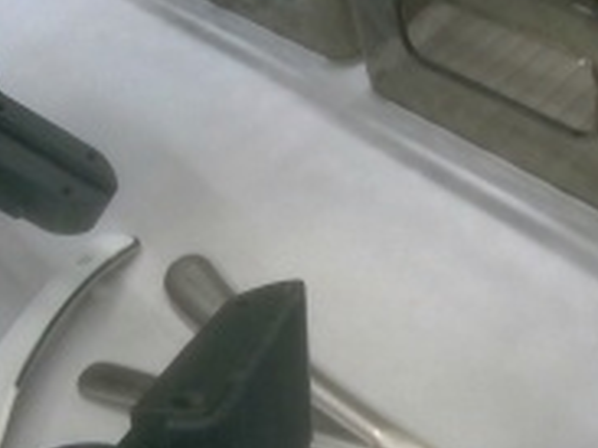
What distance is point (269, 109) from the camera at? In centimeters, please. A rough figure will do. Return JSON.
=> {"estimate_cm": 32}
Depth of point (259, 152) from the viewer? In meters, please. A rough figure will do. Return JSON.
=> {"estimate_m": 0.30}
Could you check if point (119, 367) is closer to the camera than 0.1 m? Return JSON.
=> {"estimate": false}
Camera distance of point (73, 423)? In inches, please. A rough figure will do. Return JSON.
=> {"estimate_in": 9}
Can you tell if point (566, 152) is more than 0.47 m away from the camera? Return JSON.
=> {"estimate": false}
